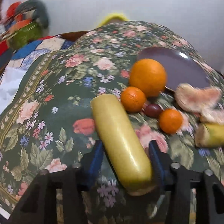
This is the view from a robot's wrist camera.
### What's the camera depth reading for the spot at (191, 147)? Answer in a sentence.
In camera coordinates, the spot at (191, 147) has a depth of 0.127 meters.

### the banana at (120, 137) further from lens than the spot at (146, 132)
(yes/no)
no

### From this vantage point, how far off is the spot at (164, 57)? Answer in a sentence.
The spot at (164, 57) is at a depth of 0.271 meters.

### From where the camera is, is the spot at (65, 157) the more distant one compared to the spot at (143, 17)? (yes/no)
no

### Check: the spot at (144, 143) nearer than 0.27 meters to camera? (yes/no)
yes

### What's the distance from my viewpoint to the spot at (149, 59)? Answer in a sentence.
From the look of it, the spot at (149, 59) is 0.161 meters from the camera.

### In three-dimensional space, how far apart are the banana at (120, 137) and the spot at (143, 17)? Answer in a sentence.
The estimated distance from the spot at (143, 17) to the banana at (120, 137) is 1.521 meters.

